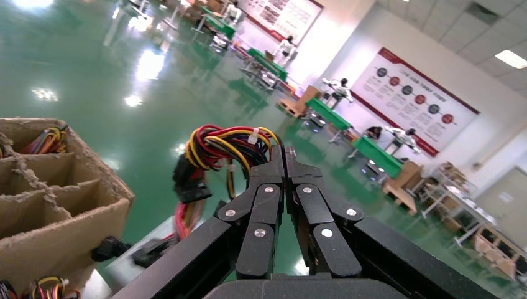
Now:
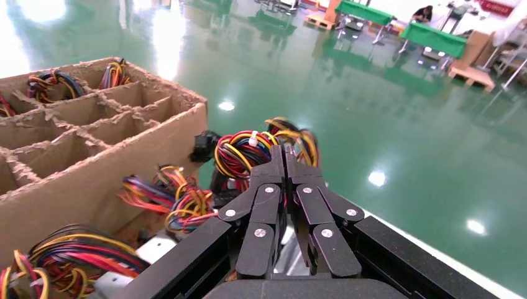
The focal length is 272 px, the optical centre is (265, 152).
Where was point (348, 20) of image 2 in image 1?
[314, 115]
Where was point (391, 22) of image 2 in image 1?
[348, 129]
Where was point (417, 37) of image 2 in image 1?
[365, 150]
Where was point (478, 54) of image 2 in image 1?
[408, 180]
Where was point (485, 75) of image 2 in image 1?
[411, 199]
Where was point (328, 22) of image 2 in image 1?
[296, 111]
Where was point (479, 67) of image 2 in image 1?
[408, 190]
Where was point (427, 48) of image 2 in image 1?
[371, 161]
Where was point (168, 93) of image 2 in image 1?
[98, 176]
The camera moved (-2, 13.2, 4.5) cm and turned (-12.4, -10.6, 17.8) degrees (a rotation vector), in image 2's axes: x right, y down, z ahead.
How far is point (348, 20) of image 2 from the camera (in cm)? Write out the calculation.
In image 1: (314, 115)
Lens distortion: small
Without the rotation = (314, 115) rotated by (12.4, 10.6, -17.8) degrees = (347, 26)
Disparity in y = 26 - 20 = 6 px, too small to triangulate
Depth ≈ 647.9 cm
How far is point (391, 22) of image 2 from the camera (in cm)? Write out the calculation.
In image 1: (348, 129)
Lens distortion: small
Without the rotation = (348, 129) rotated by (12.4, 10.6, -17.8) degrees = (390, 27)
Disparity in y = 27 - 22 = 5 px, too small to triangulate
Depth ≈ 622.3 cm
